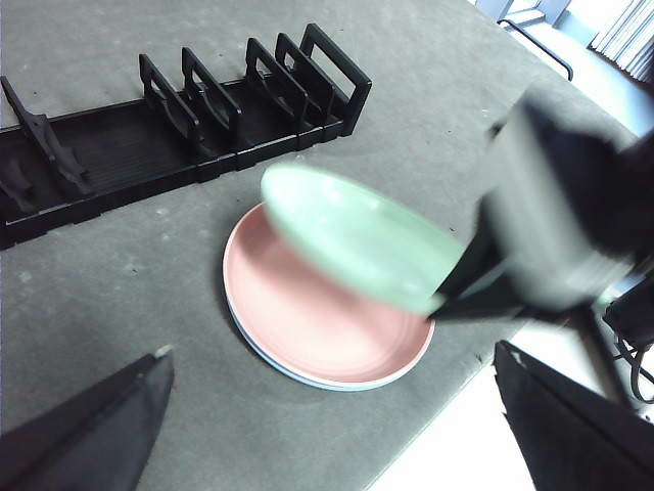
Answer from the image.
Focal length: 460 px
what is distance between pixel <308, 445> and the black dish rack at pixel <184, 114>
[A] 141 millimeters
[B] 680 millimeters
[C] 310 millimeters
[C]
Find out if the black dish rack at pixel <184, 114> is farther than 200 millimeters from the camera
[A] No
[B] Yes
[B]
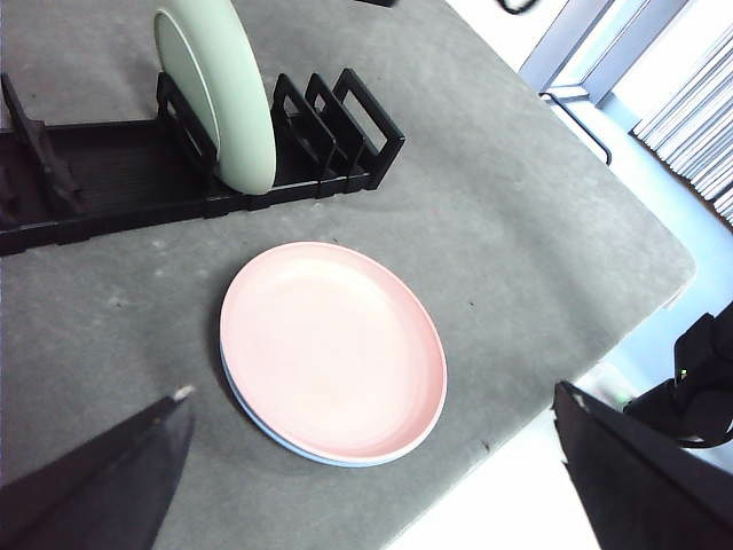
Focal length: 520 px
what is distance between pixel <378, 413> and the pink plate at pixel <333, 345>
[A] 40 millimeters
[B] 70 millimeters
[B]
Find out if the pink plate at pixel <333, 345> is farther than 800 millimeters from the camera
[A] Yes
[B] No
[B]
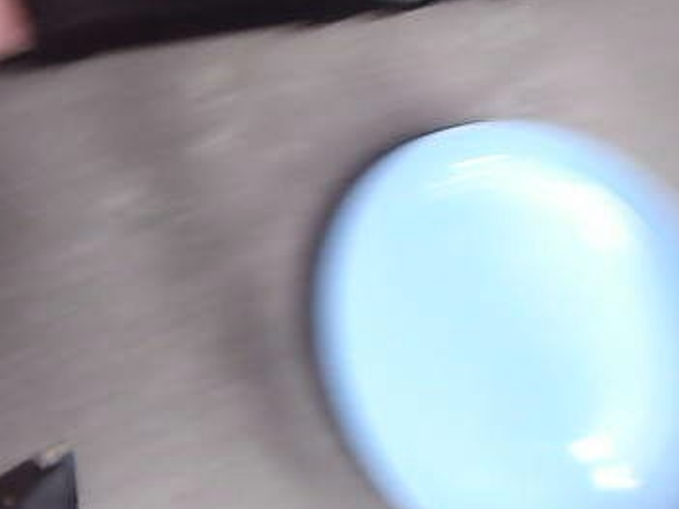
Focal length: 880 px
what is distance between pixel <202, 130> and the blue plate at pixel <532, 343>
[A] 170 millimeters
[B] 103 millimeters
[A]
Find out if the blue plate at pixel <532, 343> is farther than 170 millimeters from the camera
[A] No
[B] Yes
[B]
